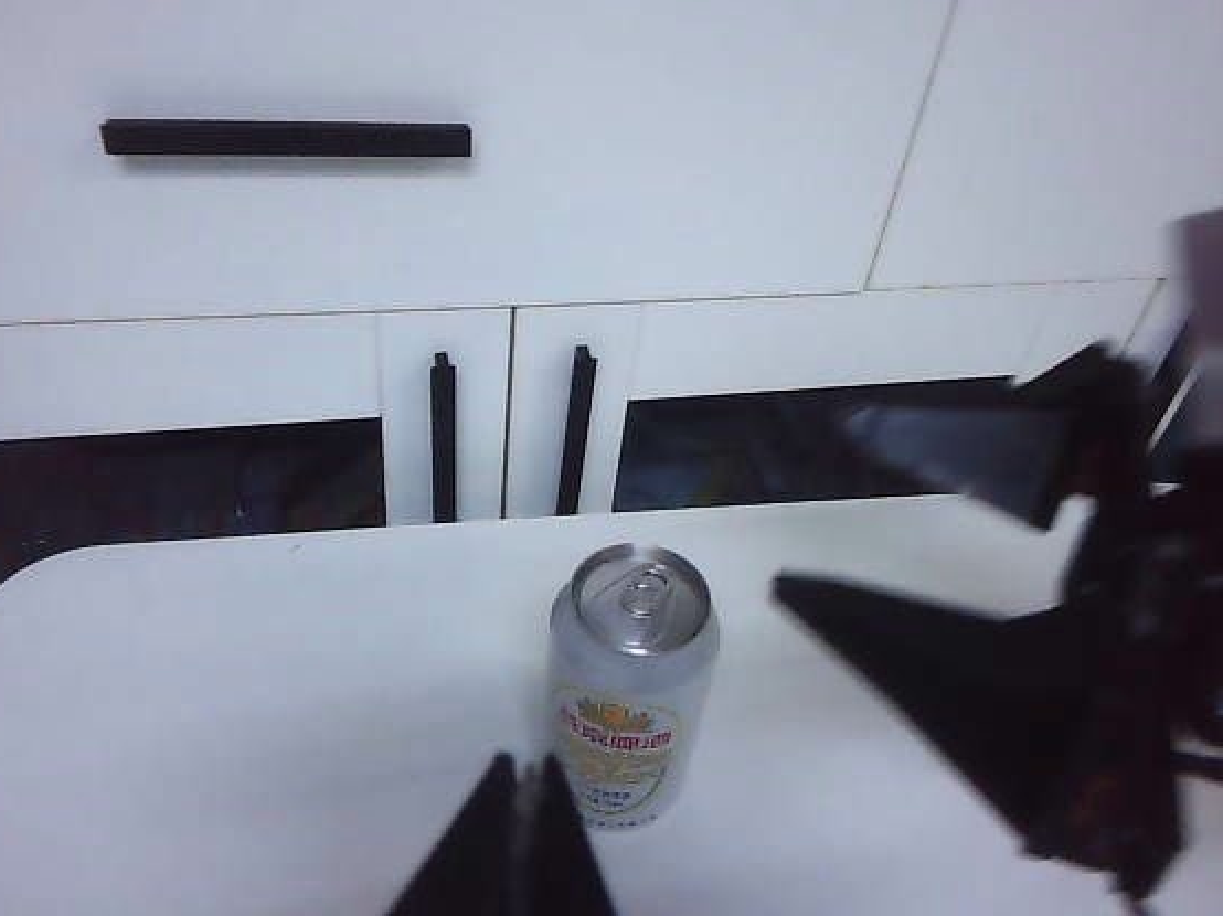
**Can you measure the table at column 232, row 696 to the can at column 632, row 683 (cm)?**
approx 20.7 centimetres

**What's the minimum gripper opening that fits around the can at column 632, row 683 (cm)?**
Somewhere near 6.1 centimetres.

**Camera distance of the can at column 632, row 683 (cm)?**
It's 36.2 centimetres away.

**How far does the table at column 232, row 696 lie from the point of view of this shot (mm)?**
Maybe 458 millimetres.

